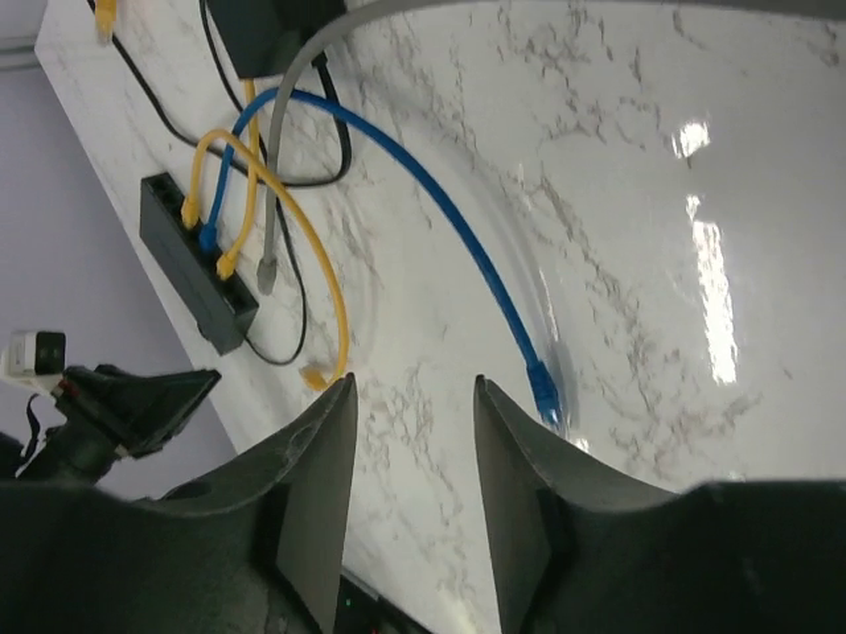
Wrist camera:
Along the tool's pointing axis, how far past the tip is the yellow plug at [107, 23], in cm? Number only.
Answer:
34.8
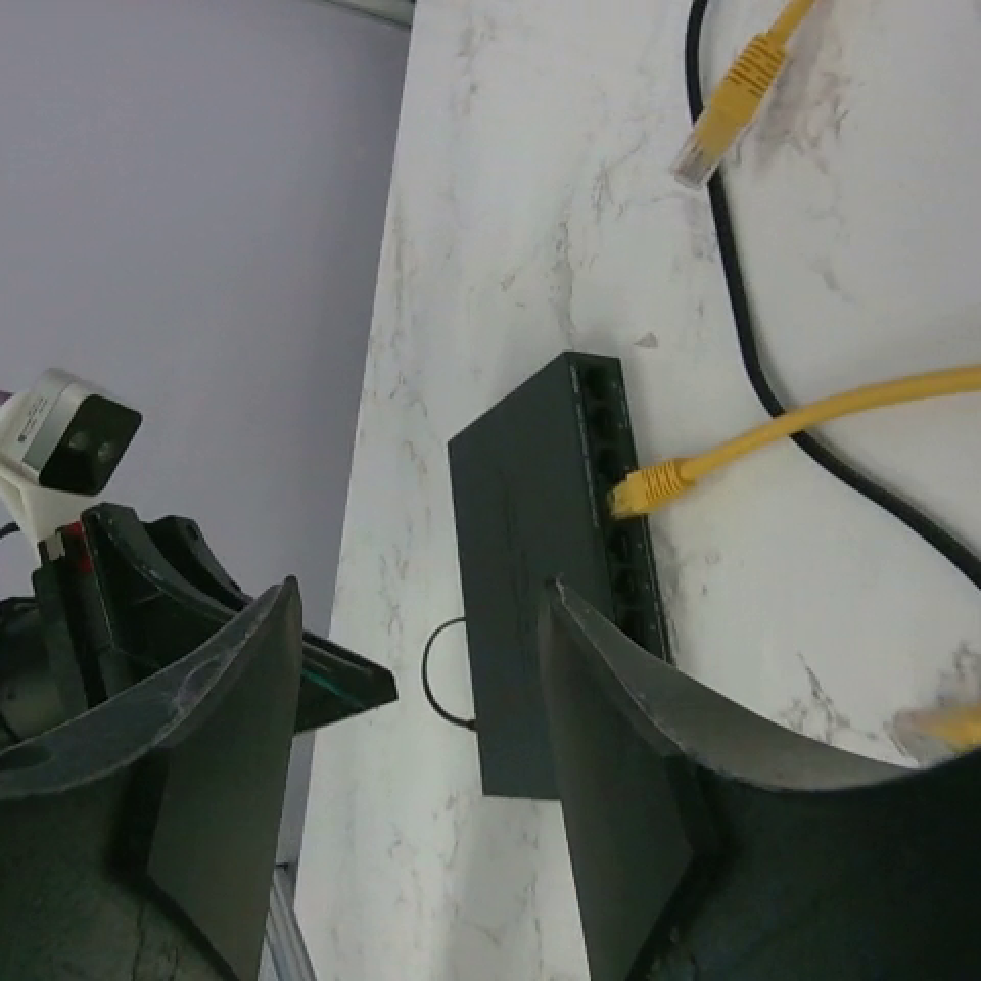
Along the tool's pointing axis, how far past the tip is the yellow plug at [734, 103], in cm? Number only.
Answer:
15.5
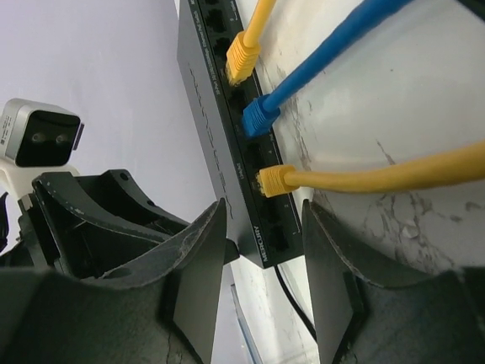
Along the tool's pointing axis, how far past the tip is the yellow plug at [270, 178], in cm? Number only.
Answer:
0.6
